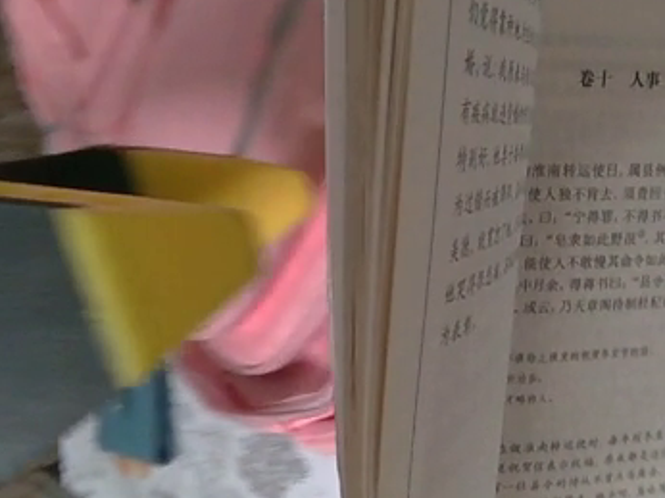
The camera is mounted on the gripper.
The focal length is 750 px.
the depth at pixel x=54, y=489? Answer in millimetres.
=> approx. 751 mm
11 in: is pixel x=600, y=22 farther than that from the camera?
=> no
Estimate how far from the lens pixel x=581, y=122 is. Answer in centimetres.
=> approx. 19.0 cm
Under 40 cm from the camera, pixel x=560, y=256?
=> yes
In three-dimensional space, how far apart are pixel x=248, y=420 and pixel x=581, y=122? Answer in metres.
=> approx. 0.232 m
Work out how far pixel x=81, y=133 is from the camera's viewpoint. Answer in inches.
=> approx. 19.1 in
